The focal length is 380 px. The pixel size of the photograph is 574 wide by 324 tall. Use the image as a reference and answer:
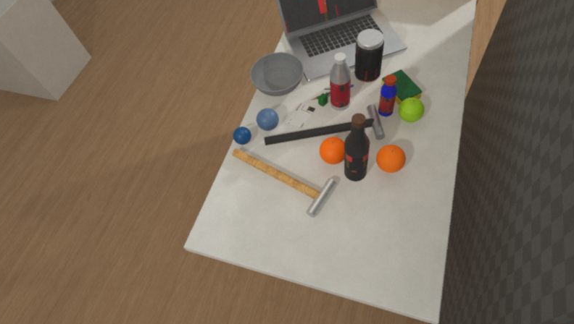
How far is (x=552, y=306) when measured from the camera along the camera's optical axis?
0.552m

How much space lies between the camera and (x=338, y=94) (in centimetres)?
107.2

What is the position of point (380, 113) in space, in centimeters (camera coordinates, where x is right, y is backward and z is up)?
(27.3, -109.8, 14.2)

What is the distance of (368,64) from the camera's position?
1109mm

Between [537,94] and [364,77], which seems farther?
[364,77]

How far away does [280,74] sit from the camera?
123.5cm

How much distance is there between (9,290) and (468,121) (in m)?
2.208

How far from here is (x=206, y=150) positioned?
2056 mm

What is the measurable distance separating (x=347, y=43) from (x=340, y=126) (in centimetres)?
35.9

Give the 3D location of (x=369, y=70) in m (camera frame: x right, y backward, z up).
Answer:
(0.246, -1.129, 0.274)

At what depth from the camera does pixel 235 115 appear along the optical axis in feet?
7.103

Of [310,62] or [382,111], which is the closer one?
[382,111]

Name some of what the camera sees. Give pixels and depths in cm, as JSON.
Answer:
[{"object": "bottle", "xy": [340, 83], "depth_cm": 103.4}, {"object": "laptop", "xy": [331, 27], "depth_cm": 131.4}, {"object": "ball", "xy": [242, 135], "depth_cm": 106.8}, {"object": "hammer", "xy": [290, 181], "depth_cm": 99.6}]

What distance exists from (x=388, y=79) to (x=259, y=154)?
1.344 ft

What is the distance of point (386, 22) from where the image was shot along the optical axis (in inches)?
50.96

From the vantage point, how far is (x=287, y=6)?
1.277m

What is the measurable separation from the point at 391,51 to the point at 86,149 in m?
1.792

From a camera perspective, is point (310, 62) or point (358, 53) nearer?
point (358, 53)
